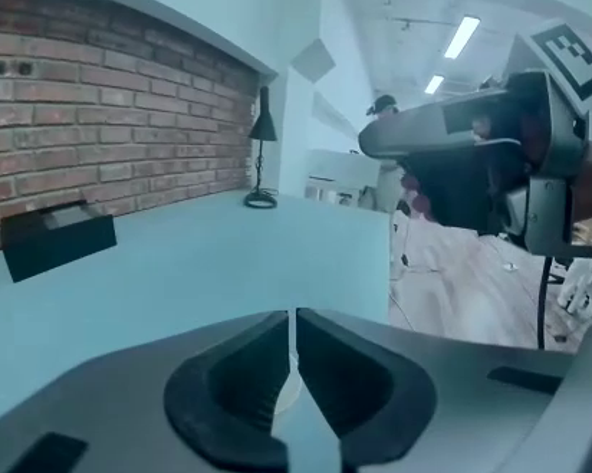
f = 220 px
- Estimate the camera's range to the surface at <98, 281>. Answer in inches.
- 12.9 in
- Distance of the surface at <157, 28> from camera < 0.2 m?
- no
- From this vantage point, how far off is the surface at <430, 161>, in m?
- 0.140 m
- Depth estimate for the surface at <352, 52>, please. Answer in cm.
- 223.3 cm
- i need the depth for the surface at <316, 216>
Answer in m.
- 0.869 m
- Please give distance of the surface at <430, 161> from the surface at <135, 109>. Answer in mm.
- 819 mm
